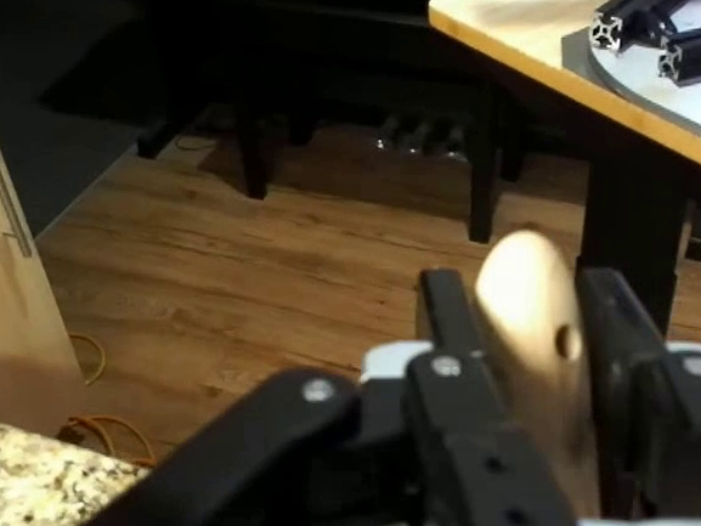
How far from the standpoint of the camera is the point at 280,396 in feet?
0.40

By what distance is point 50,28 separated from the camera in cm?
266.0

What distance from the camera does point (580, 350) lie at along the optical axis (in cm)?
15.2

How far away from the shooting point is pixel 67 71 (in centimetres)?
245.7

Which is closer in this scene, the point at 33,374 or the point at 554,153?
the point at 33,374

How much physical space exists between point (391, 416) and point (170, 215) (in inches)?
73.92

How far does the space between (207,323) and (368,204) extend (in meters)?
0.46

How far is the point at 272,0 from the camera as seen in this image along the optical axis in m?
1.65

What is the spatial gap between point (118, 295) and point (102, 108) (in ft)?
2.33

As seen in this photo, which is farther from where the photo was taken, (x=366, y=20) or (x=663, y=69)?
(x=366, y=20)

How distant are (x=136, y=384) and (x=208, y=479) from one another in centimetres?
155.3

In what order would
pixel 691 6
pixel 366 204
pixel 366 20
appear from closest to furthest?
pixel 691 6
pixel 366 20
pixel 366 204

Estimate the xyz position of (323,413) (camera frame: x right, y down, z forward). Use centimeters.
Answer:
(-0.4, 2.0, 11.9)

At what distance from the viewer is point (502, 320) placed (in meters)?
0.15

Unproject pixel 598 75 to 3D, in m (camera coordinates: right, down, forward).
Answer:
(0.181, -0.137, 0.646)

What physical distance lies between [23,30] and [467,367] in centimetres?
280.7

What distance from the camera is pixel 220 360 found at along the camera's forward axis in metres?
1.63

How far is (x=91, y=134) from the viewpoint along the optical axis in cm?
220.4

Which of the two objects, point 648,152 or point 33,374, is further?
point 33,374

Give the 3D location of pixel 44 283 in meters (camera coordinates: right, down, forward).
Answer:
(-0.446, 0.030, 1.306)

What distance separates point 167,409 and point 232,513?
1502 millimetres

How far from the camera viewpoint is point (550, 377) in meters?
0.15

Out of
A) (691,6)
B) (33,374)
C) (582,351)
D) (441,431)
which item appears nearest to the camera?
(441,431)
